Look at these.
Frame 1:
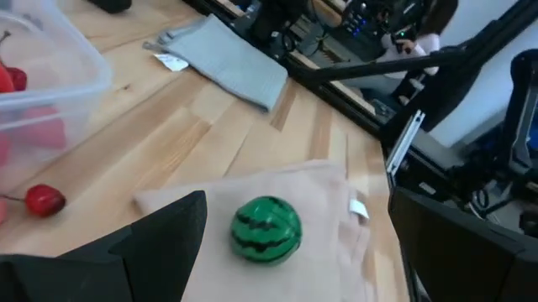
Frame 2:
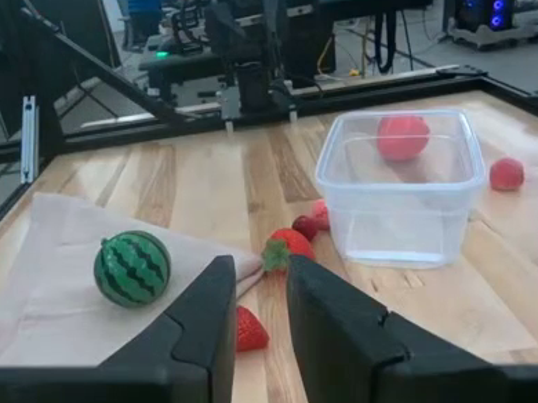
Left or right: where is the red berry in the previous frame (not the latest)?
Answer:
Left
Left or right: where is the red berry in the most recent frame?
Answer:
Right
